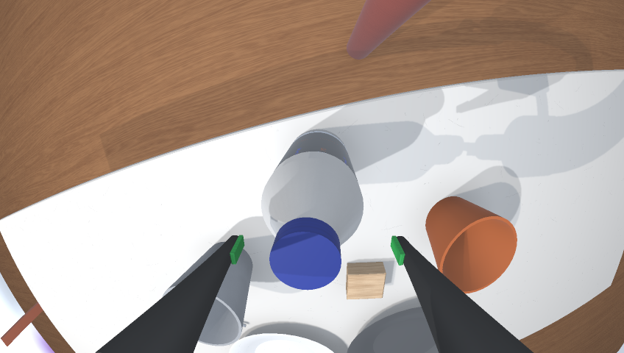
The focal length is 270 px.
1. I need the actual distance from the plate at [396, 334] to the cup at [474, 246], not the on-screen one.
Somewhere around 7 in.
2. I need the actual distance from the spot at pixel [530, 240] to the block at [365, 280], not the on-screen one.
Somewhere around 10 in.
3. I need the actual distance from the bottle at [310, 196] to the spot at pixel [79, 168], not the on-screen one.
Somewhere around 66 in.
4. I need the actual distance from the spot at pixel [30, 186] to the spot at pixel [191, 128], not the on-screen one.
Somewhere around 63 in.
